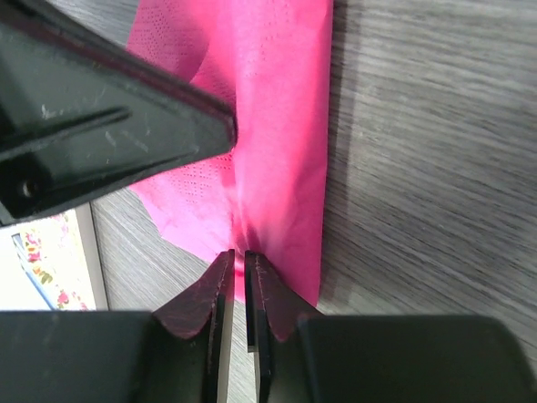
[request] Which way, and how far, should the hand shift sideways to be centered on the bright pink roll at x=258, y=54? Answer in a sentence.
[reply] In the left-right direction, the bright pink roll at x=258, y=54 is displaced from the claw by 0.6cm to the right.
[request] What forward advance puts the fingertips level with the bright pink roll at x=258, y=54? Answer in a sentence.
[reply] Along the tool axis, the bright pink roll at x=258, y=54 sits beyond the tool tip by 2.2cm.
